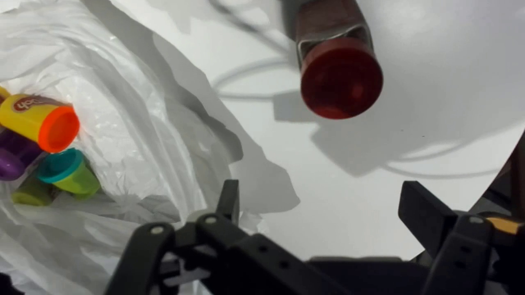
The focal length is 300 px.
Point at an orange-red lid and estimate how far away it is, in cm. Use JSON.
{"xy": [57, 128], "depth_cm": 30.7}
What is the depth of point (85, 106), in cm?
31.6
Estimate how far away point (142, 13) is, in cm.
25.5
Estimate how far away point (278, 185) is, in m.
0.382
